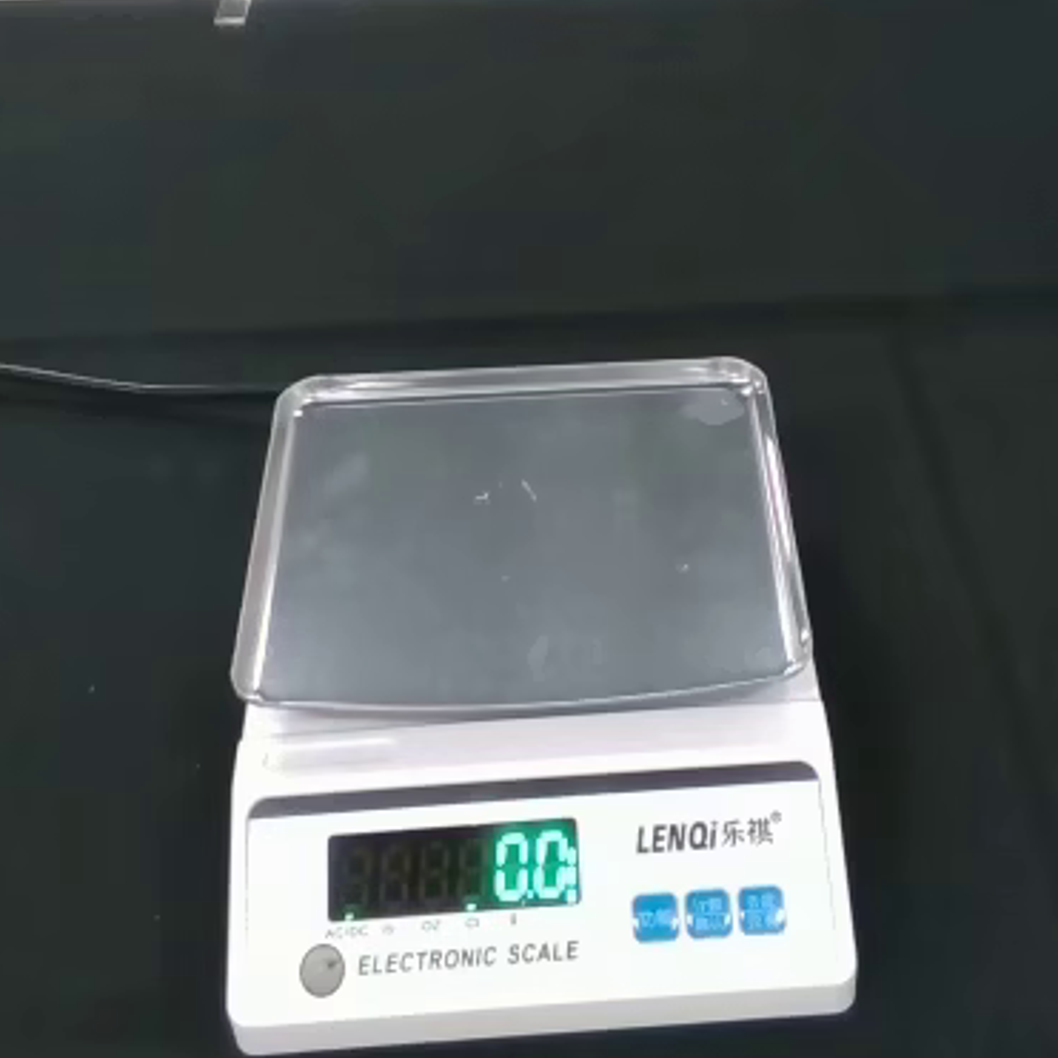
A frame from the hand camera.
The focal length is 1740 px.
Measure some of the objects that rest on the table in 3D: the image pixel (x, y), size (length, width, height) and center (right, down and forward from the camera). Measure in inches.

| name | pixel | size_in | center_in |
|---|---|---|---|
| white electronic scale | [537, 740] | [9.1, 7.3, 2.7] | [0.0, 1.9, 23.7] |

